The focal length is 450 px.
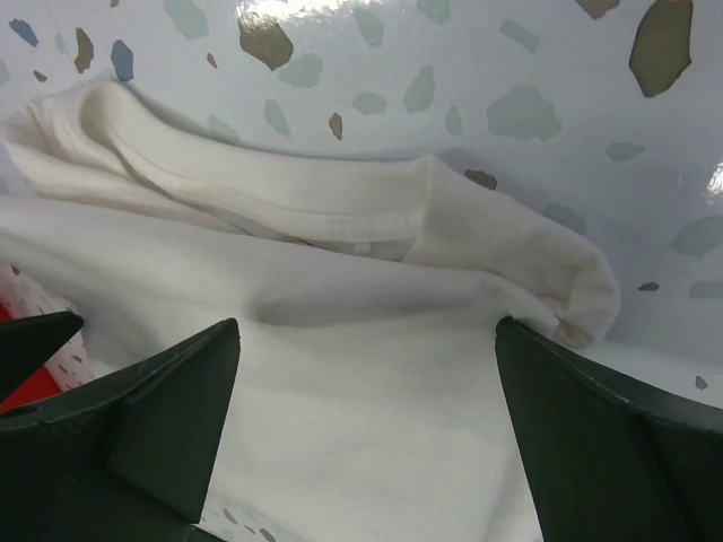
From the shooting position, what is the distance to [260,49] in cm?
14.5

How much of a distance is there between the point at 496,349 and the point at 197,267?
0.373ft

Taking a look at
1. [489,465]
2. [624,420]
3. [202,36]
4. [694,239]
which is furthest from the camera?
[489,465]

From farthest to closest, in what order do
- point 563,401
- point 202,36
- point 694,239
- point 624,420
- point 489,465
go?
point 489,465, point 202,36, point 694,239, point 563,401, point 624,420

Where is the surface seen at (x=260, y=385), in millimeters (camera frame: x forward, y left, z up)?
(196, 49, -47)

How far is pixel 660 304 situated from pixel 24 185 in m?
0.32

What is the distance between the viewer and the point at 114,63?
0.17 m

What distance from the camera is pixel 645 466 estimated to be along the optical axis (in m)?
0.07

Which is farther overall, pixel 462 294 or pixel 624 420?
pixel 462 294

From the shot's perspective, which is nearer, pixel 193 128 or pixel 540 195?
pixel 540 195

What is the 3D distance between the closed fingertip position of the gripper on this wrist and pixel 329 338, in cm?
2.2

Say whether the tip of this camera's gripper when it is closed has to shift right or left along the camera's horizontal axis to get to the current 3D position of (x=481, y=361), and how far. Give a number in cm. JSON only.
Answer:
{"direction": "right", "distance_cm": 4.0}

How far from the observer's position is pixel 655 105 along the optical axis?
10.8cm

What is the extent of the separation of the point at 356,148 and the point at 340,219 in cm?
2.6

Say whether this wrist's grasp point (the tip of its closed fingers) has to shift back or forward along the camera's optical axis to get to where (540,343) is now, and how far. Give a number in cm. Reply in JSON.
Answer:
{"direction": "back", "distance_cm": 3.3}

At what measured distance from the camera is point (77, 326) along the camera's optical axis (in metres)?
0.26

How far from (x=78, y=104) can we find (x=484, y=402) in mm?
200

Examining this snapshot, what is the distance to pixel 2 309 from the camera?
1.184ft

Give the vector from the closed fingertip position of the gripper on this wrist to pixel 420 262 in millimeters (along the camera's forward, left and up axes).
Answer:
(2, -18, 23)

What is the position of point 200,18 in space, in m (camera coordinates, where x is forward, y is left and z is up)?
(0.149, 0.058, 0.088)

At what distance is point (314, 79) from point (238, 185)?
55mm

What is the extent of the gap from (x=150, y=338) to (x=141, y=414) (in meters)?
0.17

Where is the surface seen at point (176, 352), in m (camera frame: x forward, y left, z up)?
(0.110, 0.048, -0.019)

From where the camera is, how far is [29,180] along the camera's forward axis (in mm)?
204

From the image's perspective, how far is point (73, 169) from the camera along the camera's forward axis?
0.20m

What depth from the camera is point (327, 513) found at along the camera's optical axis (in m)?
0.24

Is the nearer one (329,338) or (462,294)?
(462,294)
